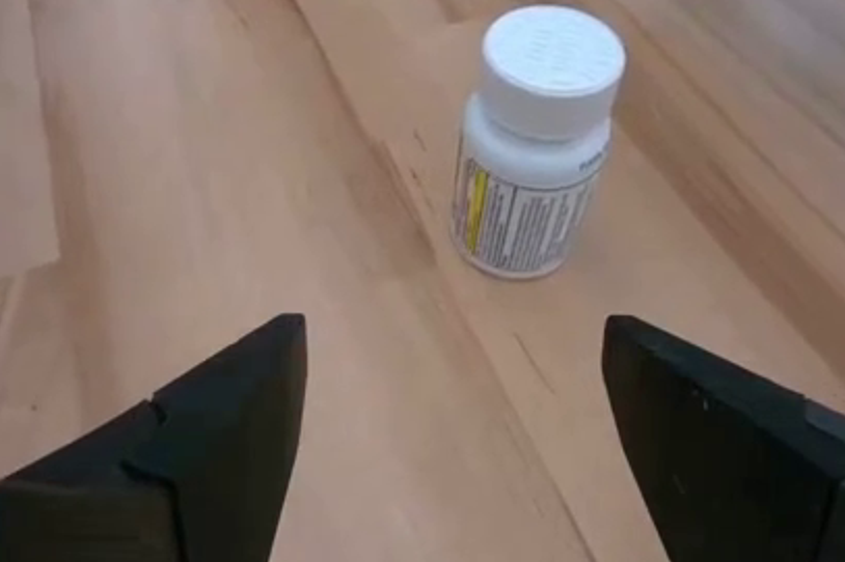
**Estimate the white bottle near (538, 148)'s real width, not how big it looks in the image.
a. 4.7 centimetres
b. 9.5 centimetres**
a

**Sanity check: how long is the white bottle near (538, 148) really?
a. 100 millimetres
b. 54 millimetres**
a

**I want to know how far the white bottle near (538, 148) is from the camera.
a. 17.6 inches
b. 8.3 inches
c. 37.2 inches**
b

